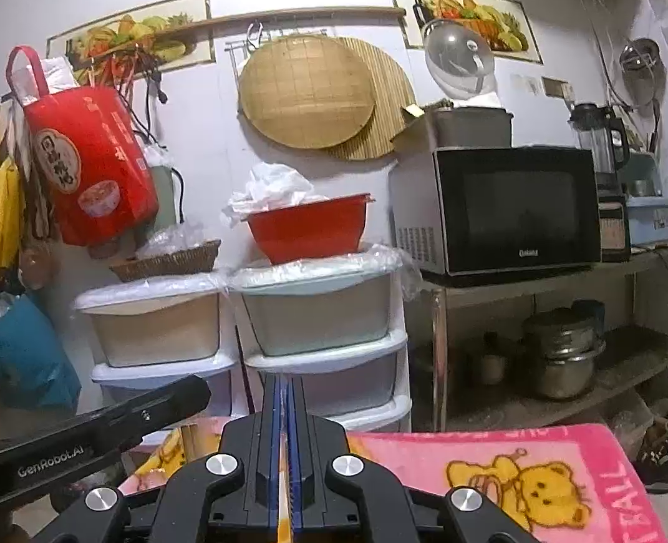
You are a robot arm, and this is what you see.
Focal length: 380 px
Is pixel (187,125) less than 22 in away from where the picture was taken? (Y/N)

N.

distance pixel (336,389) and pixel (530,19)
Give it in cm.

~153.0 cm.

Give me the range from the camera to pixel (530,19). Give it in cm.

~113.4 cm.

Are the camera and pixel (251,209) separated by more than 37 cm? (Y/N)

Y.

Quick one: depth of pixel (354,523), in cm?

~6.6 cm.

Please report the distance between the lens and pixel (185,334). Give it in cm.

~74.6 cm.

